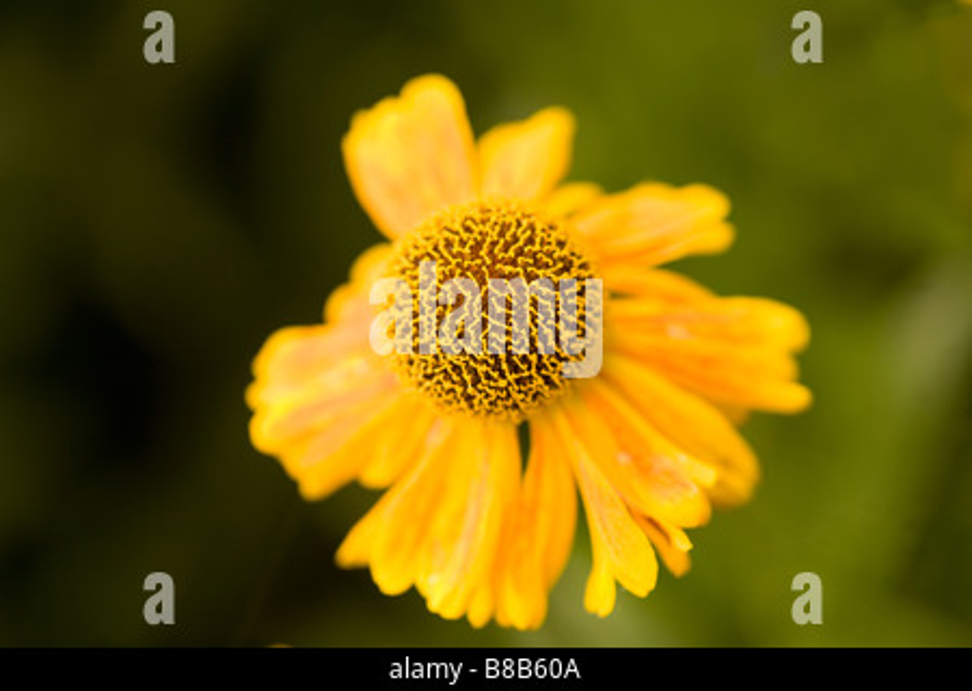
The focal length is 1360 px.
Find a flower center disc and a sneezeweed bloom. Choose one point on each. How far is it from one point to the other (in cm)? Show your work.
Flower center disc: at (497, 344), depth ~ 11.6 cm
Sneezeweed bloom: at (519, 404), depth ~ 11.9 cm
Offset across the image ~ 0.6 cm
Depth offset = 11.9 - 11.6 = 0.3 cm
Total distance = sqrt(offset across the image**2 + depth offset**2) = sqrt(0.6**2 + 0.3**2) = 0.7 cm
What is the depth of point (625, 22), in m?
0.16
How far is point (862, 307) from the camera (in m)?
0.15
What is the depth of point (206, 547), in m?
0.16
